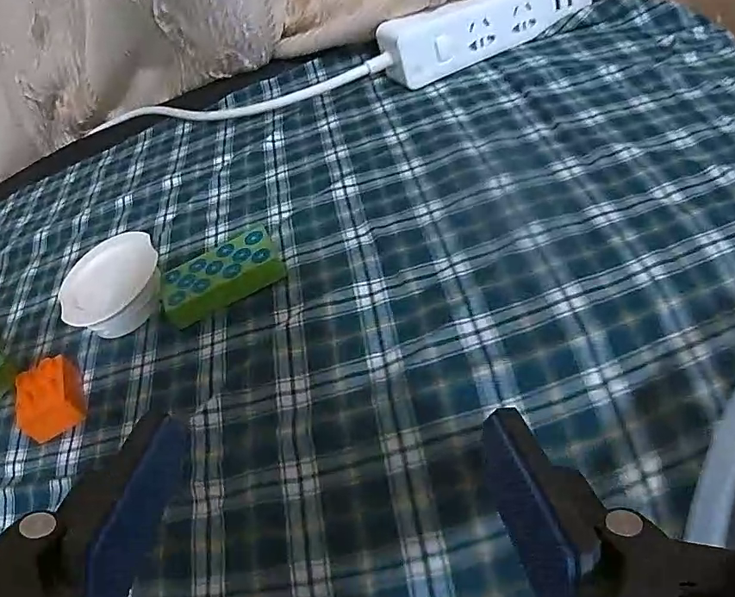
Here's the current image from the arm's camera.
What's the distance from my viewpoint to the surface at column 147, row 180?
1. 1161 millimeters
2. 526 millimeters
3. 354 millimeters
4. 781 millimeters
3
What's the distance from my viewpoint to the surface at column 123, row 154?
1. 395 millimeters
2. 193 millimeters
1
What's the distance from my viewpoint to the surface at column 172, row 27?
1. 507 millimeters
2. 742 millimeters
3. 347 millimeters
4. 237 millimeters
3
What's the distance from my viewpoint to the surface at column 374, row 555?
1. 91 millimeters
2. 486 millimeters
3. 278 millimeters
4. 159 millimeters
4
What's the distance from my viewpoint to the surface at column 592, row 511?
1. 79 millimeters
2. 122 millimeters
1
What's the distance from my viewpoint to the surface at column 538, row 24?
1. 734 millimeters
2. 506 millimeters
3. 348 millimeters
3
